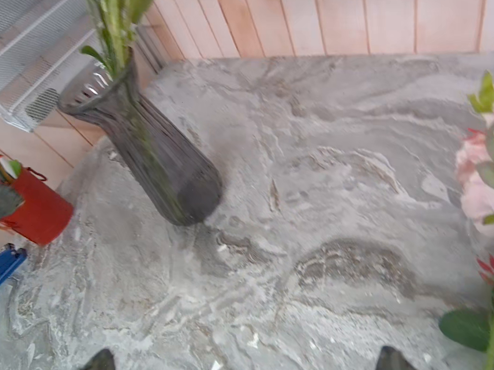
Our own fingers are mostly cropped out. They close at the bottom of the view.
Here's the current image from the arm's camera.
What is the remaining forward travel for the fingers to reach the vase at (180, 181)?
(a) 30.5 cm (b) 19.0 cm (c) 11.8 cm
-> (a) 30.5 cm
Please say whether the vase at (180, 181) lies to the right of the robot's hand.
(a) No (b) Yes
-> (a) No
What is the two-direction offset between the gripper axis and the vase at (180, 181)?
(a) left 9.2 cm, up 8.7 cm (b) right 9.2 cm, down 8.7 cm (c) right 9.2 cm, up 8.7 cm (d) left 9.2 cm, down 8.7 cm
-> (d) left 9.2 cm, down 8.7 cm
